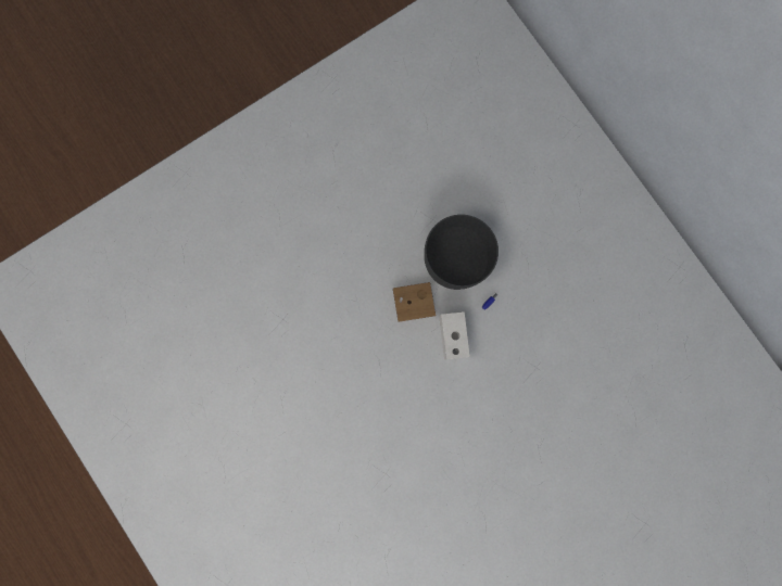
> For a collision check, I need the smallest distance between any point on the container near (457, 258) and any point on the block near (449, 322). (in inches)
~1.6 inches
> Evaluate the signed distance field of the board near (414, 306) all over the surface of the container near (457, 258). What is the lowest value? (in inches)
~0.3 inches
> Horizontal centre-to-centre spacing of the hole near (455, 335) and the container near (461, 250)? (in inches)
~5.9 inches
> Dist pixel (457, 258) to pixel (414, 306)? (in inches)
~4.9 inches
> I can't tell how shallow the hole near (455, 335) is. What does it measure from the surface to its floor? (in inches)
~0.9 inches
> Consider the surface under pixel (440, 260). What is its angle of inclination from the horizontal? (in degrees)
~0 deg
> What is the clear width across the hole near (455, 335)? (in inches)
~0.6 inches
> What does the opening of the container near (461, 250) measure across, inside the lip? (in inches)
~5.0 inches
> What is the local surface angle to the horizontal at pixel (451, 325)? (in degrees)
~1 deg
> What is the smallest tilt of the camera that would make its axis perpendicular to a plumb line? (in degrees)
~83 deg
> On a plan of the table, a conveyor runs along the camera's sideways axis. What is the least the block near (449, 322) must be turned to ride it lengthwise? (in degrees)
~84 deg
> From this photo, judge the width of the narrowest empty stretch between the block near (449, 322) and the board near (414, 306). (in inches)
~0.3 inches
